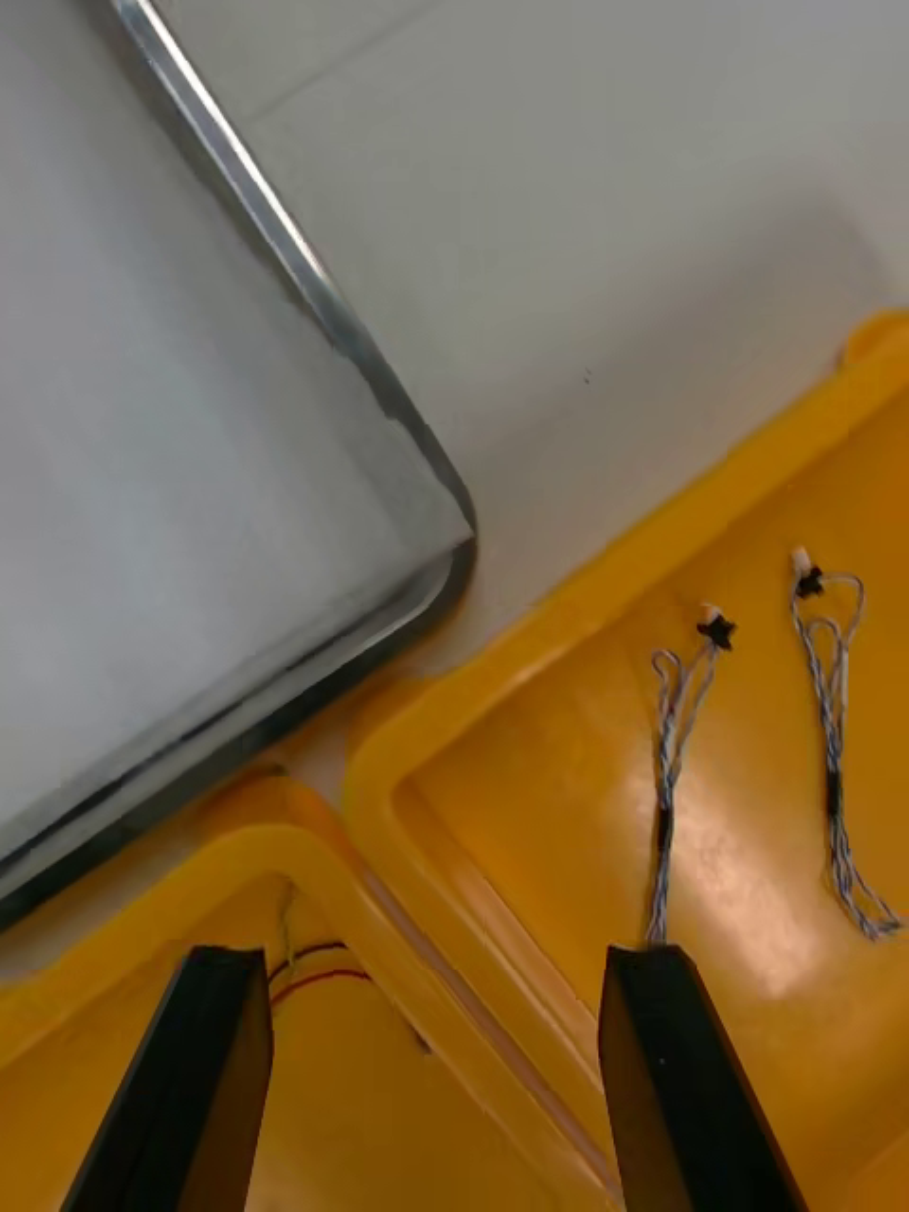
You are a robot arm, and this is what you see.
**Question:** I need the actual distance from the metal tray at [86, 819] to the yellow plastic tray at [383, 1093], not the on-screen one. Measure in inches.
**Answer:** The distance of the metal tray at [86, 819] from the yellow plastic tray at [383, 1093] is about 6.3in.

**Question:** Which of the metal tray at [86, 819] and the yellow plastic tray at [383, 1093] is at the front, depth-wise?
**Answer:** Between the metal tray at [86, 819] and the yellow plastic tray at [383, 1093], the one more in the foreground is the metal tray.

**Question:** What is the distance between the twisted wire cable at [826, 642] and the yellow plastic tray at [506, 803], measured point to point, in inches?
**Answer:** In the real scene, the twisted wire cable at [826, 642] and the yellow plastic tray at [506, 803] are separated by 5.8in, point to point.

